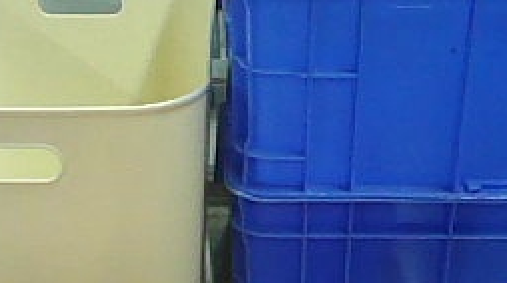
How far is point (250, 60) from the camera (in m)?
0.590
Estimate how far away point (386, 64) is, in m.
0.581
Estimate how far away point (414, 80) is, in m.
0.586
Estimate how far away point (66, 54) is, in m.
0.915
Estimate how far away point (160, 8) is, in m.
0.898
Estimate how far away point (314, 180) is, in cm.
61.4
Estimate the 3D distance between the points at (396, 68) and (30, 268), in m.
0.256
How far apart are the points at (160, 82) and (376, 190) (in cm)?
37.0
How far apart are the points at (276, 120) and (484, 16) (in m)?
0.136
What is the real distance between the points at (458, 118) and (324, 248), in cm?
12.0
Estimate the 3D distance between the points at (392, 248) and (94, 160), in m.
0.200
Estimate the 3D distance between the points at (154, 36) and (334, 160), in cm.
35.2
